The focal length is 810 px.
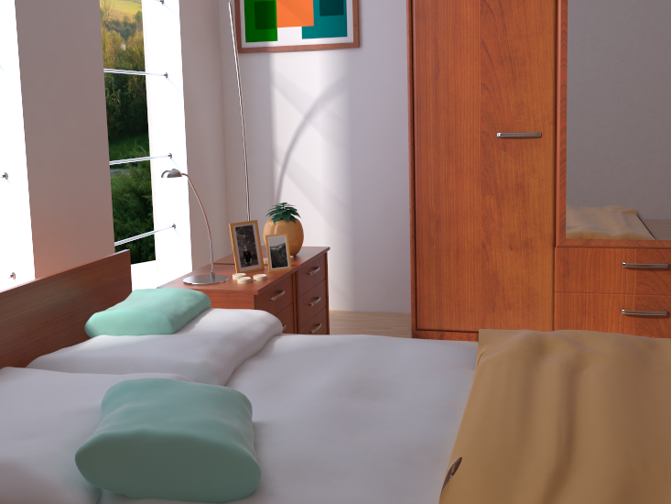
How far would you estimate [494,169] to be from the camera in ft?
11.3

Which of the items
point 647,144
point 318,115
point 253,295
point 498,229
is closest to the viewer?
point 253,295

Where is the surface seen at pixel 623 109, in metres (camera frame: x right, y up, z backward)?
(1.17, 0.58, -3.26)

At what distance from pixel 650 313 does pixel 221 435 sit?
7.75 ft

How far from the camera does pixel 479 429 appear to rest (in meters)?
1.73

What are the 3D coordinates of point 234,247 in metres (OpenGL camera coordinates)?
(-0.37, 0.02, -3.02)

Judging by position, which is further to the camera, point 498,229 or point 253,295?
point 498,229

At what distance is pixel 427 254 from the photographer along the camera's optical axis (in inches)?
141

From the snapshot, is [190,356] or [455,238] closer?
[190,356]

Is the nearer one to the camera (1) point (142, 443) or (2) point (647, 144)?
(1) point (142, 443)

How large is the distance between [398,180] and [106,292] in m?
1.78

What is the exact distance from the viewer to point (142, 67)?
5795 millimetres

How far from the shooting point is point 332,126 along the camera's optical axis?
4.07 m

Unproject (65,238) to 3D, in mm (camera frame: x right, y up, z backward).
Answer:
(-958, 48, -2888)

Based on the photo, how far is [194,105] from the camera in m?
3.87

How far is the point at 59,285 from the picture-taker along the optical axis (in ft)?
7.98

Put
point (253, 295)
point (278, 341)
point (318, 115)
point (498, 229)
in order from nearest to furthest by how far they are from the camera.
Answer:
point (278, 341), point (253, 295), point (498, 229), point (318, 115)

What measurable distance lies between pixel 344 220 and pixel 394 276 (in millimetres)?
379

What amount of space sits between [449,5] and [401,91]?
645mm

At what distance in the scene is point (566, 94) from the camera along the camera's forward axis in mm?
3316

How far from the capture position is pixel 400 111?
3966mm

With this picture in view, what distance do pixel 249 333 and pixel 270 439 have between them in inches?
27.0

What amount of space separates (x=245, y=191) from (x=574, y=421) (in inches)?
108
